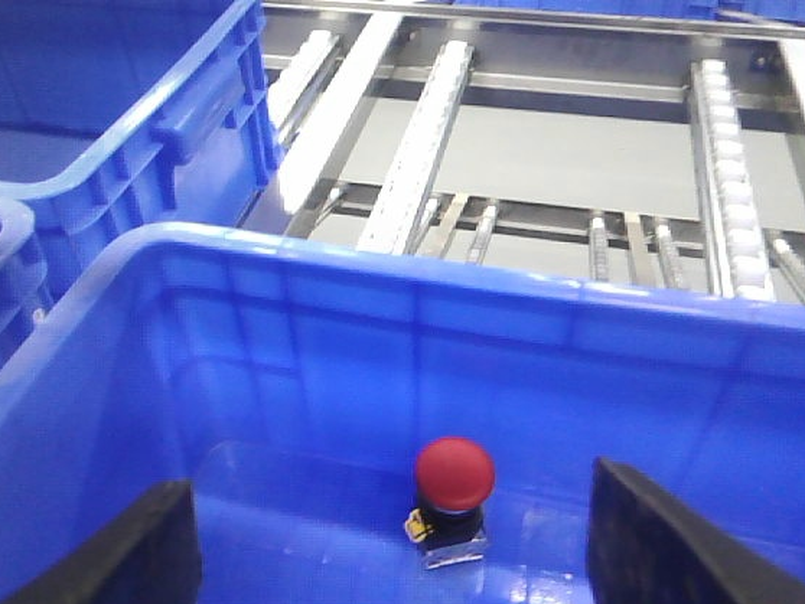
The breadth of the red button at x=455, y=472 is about 3.6 centimetres.
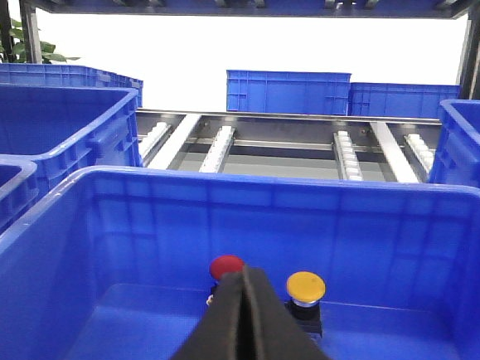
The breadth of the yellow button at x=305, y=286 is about 3.7 centimetres.
